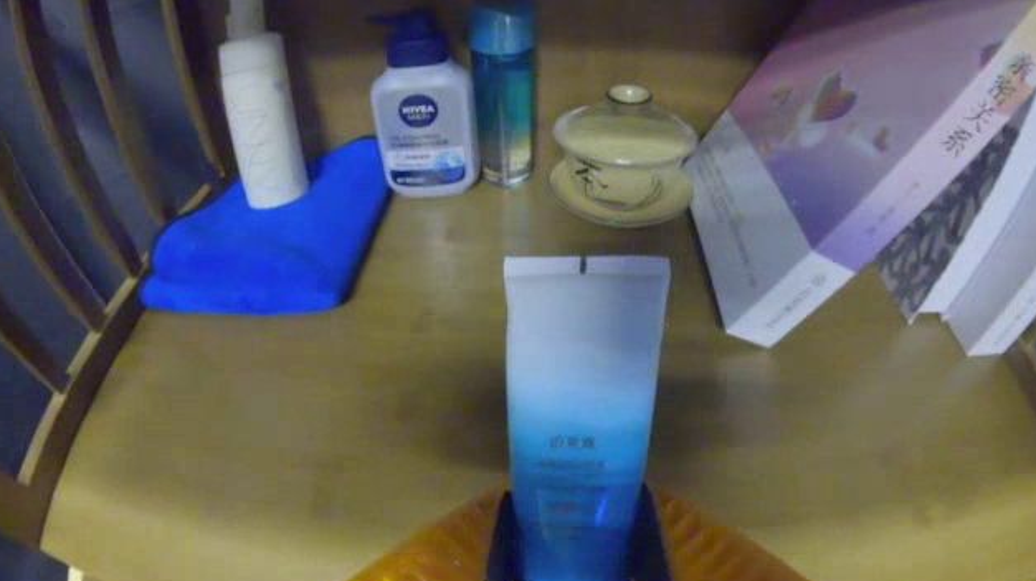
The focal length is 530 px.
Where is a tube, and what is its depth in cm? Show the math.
Position in the image: (584, 410)
Edges: (509, 456), (645, 456)
Size in pixels = 645 − 509 = 136 px
Physical size ≈ 3.1 cm
Distance from the camera = focal length × physical size / size in pixels = 530 × 3.1 / 136 = 12.1 cm
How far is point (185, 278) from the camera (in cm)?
23.6
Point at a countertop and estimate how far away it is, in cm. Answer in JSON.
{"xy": [253, 456], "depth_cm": 18.3}
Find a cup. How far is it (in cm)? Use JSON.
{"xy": [622, 155], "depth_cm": 27.2}
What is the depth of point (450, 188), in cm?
32.7
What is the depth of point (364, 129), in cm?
33.5
